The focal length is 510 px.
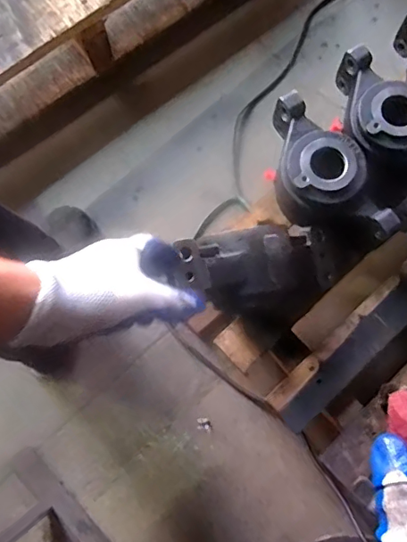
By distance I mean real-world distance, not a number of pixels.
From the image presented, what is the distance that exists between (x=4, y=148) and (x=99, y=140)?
5.99 inches

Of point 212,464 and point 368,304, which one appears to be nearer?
point 368,304

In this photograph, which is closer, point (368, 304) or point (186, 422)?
point (368, 304)

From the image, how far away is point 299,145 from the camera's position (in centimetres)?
63.4

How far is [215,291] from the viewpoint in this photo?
571mm

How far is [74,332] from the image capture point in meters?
0.362

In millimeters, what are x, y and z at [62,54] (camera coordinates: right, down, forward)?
(-239, -369, 876)

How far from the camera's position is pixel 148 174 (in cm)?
84.4

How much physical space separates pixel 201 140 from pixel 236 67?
15.7 cm

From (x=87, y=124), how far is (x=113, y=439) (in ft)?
1.684

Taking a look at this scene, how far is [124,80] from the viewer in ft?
2.890

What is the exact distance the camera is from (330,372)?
0.667m

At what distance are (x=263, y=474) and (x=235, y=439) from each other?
0.208 feet

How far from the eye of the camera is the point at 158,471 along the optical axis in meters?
0.762

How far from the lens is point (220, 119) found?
0.866m

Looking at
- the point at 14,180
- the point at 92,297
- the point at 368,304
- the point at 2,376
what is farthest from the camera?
the point at 14,180

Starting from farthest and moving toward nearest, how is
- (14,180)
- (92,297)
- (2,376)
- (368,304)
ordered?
(14,180) → (2,376) → (368,304) → (92,297)

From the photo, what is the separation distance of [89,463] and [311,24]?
820 millimetres

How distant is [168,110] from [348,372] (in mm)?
527

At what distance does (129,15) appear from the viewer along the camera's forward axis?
2.973 ft

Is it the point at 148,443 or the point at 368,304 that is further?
the point at 148,443

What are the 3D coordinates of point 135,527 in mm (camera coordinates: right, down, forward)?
(-97, 370, 747)

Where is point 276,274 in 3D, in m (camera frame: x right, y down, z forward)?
(0.085, 0.004, 0.583)
